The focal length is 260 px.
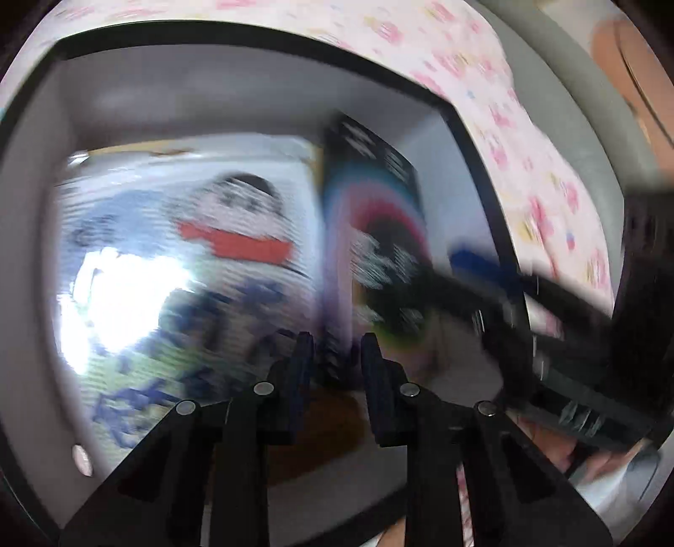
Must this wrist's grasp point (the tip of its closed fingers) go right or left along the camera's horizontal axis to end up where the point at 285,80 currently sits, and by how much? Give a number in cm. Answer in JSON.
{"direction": "left", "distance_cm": 2.8}

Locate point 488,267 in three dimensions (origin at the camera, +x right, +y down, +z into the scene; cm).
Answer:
(11.0, -0.5, 16.4)

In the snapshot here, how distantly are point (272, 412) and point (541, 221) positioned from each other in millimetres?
491

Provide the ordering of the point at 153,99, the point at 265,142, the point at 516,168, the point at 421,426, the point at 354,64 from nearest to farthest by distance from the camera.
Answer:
the point at 421,426 → the point at 153,99 → the point at 354,64 → the point at 265,142 → the point at 516,168

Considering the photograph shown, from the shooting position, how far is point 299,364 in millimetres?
100

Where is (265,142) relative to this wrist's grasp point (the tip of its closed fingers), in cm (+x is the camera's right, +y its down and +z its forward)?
(-4.8, -12.7, 2.8)

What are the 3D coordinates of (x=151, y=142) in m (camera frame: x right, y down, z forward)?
(-0.117, -0.085, 0.118)

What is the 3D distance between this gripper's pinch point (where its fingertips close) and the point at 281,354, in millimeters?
34

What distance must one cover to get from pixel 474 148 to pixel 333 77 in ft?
0.483

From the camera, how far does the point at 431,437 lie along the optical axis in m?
0.059

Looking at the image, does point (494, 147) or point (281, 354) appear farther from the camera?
point (494, 147)

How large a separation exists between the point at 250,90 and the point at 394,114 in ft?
0.366

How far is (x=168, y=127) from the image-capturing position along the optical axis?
0.116 meters

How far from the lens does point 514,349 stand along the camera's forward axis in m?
0.097

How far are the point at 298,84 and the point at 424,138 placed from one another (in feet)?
0.463

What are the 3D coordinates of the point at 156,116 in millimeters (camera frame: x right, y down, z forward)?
(-104, -92, 102)

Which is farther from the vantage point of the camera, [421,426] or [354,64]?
[354,64]

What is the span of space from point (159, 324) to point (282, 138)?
5.80 inches

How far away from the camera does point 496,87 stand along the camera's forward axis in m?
0.447

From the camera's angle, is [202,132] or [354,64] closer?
[354,64]

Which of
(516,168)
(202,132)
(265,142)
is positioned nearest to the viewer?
(202,132)

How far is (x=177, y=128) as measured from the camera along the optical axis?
12.1 centimetres

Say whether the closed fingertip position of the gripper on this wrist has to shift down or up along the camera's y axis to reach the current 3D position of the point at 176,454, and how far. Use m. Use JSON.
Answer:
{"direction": "down", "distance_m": 0.018}

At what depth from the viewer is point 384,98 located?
0.150 metres

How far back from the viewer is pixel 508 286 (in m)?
0.153

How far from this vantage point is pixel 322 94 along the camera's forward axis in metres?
0.135

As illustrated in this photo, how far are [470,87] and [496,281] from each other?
0.509 m
